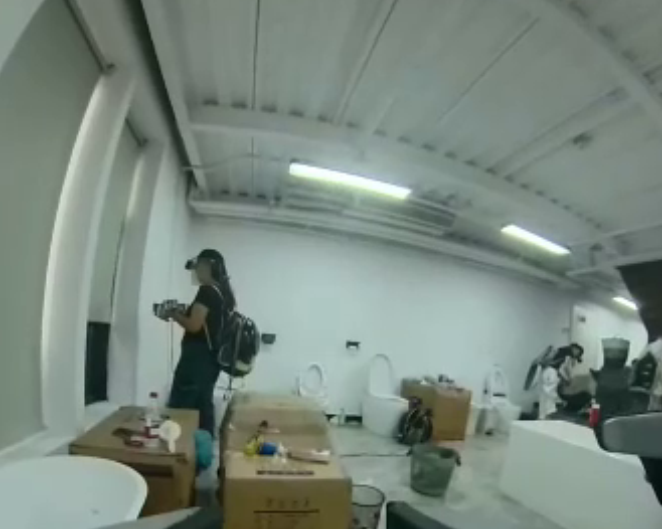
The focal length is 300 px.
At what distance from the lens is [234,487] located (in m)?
0.916

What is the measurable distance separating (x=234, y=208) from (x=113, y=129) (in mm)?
2201

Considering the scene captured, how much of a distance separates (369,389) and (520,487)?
2.228 meters

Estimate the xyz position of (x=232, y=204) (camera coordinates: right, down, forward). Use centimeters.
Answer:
(-118.1, -77.1, 371.5)

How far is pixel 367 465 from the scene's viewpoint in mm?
2201

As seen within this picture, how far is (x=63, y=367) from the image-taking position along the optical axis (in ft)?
3.761

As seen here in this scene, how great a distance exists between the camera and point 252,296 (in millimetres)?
3796

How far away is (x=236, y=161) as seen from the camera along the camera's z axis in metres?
3.343

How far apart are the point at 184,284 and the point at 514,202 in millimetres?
3825

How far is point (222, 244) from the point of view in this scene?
12.676 feet

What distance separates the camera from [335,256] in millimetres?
4218

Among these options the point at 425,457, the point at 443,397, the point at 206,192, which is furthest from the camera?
the point at 206,192

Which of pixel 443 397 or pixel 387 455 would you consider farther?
pixel 443 397

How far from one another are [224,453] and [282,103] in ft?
8.660

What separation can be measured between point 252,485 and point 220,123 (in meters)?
2.656

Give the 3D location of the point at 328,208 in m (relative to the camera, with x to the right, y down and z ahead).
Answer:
(-0.023, -0.712, 3.963)

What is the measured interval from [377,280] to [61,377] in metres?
3.754

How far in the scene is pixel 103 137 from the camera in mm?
1493

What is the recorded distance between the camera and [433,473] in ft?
5.770

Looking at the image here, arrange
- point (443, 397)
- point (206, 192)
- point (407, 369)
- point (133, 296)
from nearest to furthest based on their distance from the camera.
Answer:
1. point (133, 296)
2. point (443, 397)
3. point (206, 192)
4. point (407, 369)

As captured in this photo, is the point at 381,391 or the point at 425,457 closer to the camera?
the point at 425,457

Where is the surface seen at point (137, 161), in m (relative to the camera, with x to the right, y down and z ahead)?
(-1.578, -0.954, 2.357)

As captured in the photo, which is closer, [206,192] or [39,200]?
[39,200]
